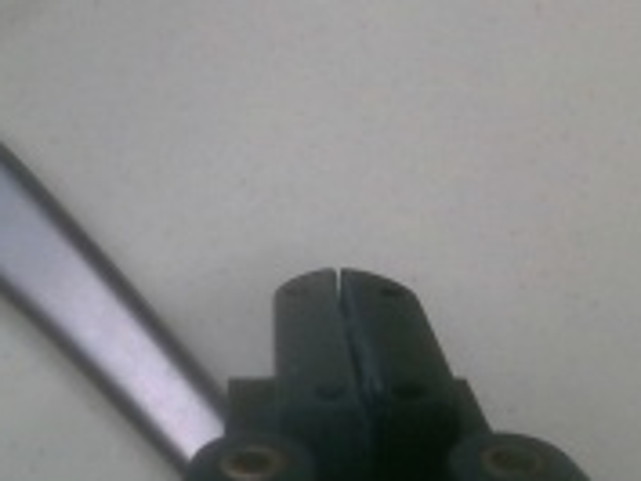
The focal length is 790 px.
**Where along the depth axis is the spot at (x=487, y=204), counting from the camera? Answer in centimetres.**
I'd say 12.7 centimetres.

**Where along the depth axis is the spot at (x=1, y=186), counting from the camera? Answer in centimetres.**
I'd say 11.7 centimetres.

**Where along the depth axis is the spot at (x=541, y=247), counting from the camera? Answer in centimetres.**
I'd say 12.5 centimetres.

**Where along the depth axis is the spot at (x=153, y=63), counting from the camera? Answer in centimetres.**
I'd say 12.8 centimetres.

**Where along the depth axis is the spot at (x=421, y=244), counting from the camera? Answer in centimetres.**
I'd say 12.3 centimetres.

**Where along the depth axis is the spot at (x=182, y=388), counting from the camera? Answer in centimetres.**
I'd say 10.9 centimetres.

